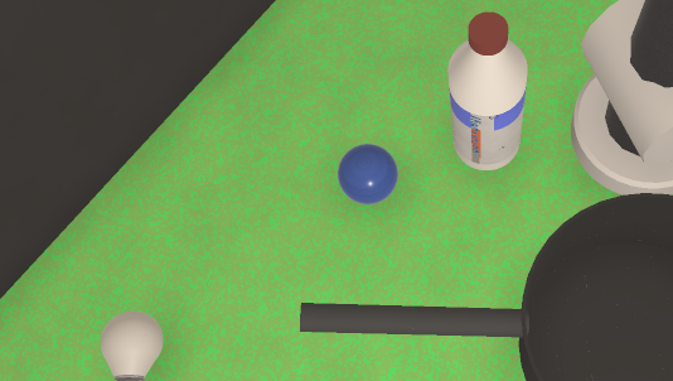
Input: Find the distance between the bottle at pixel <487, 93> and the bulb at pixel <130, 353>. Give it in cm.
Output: Approximately 37.8 cm.
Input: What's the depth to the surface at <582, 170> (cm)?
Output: About 73.2 cm.
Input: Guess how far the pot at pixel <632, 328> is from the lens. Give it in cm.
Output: The pot at pixel <632, 328> sits about 66.8 cm away.
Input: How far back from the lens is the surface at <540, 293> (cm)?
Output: Somewhere near 69.4 cm.
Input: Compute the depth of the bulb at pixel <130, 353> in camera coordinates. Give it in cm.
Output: The camera is 69.7 cm from the bulb at pixel <130, 353>.
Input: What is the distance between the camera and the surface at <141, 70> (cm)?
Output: About 75.6 cm from the camera.
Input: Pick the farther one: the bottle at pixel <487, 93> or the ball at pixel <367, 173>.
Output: It's the ball.
